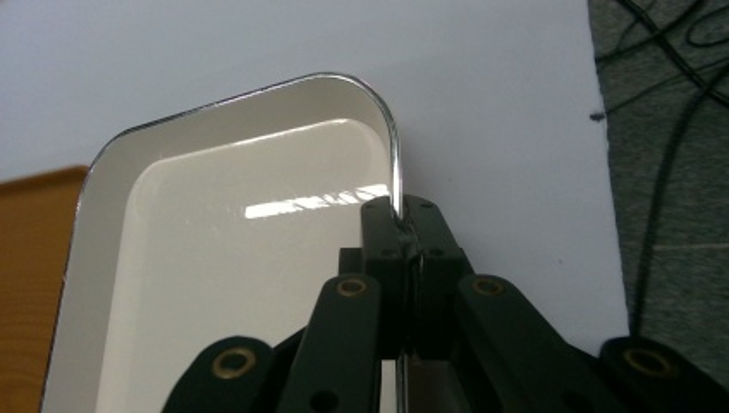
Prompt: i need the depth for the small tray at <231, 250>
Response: Roughly 15.3 cm.

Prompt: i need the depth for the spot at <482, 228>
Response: Roughly 11.4 cm.

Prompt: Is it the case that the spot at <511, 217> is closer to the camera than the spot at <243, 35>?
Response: Yes.

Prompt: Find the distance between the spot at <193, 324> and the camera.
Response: Roughly 14.8 cm.

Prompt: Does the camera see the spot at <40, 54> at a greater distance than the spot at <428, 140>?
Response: Yes.

